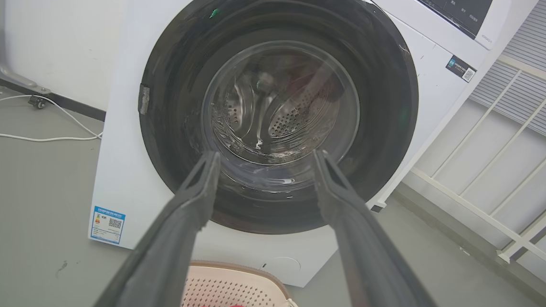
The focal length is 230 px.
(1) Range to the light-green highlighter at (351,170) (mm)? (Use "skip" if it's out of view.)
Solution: skip
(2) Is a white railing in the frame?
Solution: Yes.
